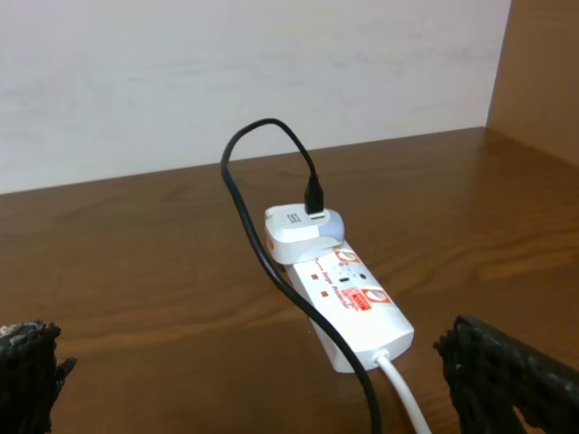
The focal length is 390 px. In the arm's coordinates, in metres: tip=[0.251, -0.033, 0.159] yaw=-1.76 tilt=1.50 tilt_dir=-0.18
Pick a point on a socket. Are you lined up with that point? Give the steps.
Socket: at (348, 295)
Where the gripper would land if lowered vertically: below the picture
Offset right in the picture ≈ 0.072 m
Offset up in the picture ≈ 0.177 m
Picture right, in the arm's axes = (cos(yaw), sin(yaw)) = (cos(-1.76), sin(-1.76)) = (-0.188, -0.982)
Picture up, in the arm's axes = (-sin(yaw), cos(yaw)) = (0.982, -0.188)
Move = offset right × picture right + offset up × picture up = 0.072 × (-0.188, -0.982) + 0.177 × (0.982, -0.188) = (0.160, -0.104) m
Target = tip + move = (0.251, -0.033) + (0.160, -0.104) = (0.411, -0.137) m
Length of the move = √(0.160² + (-0.104)²) = 0.191 m
Lined up (within 0.02 m)? 0.191 ≥ 0.02, so no
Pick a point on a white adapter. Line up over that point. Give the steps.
White adapter: at (299, 227)
Where the gripper would land if lowered vertically: below the picture
Offset right in the picture ≈ 0.041 m
Offset up in the picture ≈ 0.228 m
Picture right, in the arm's axes = (cos(yaw), sin(yaw)) = (cos(-1.76), sin(-1.76)) = (-0.188, -0.982)
Picture up, in the arm's axes = (-sin(yaw), cos(yaw)) = (0.982, -0.188)
Move = offset right × picture right + offset up × picture up = 0.041 × (-0.188, -0.982) + 0.228 × (0.982, -0.188) = (0.216, -0.083) m
Target = tip + move = (0.251, -0.033) + (0.216, -0.083) = (0.467, -0.116) m
Length of the move = √(0.216² + (-0.083)²) = 0.231 m
Lined up already (within 0.02 m)? 0.231 ≥ 0.02, so no
